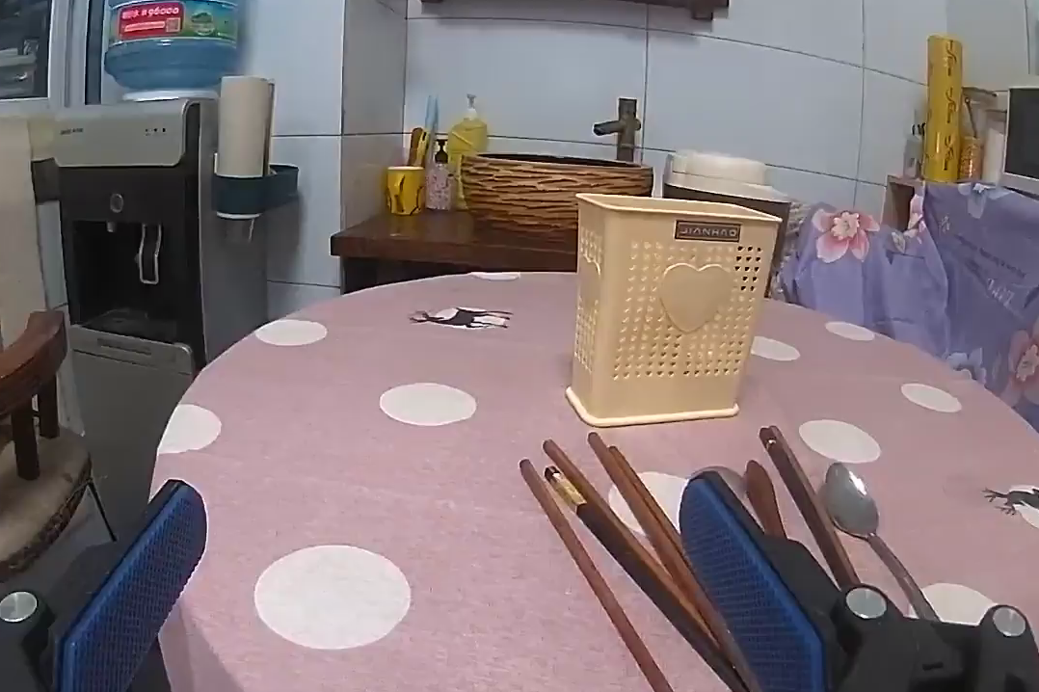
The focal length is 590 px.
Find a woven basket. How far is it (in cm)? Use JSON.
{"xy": [523, 194], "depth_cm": 101.2}
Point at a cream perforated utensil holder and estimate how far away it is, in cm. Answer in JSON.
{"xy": [673, 277], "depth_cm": 37.0}
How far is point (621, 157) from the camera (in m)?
1.278
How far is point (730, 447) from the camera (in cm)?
37.0
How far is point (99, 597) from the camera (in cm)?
6.8
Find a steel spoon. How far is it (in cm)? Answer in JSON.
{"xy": [844, 493], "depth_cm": 27.8}
